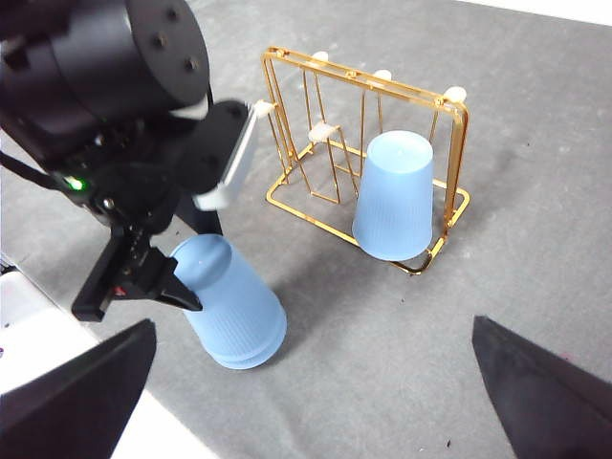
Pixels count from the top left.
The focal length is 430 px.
[request] Relative to my gripper, is the cupholder at (459, 143) on the left or the right?
[reply] right
[request] Please report the distance between the lens and the cupholder at (459, 143).
[reply] 14.8 inches
[request] In the eye-in-hand camera, how far vertically is the cupholder at (459, 143) from the gripper's approach line?
[reply] up: 0.2 inches
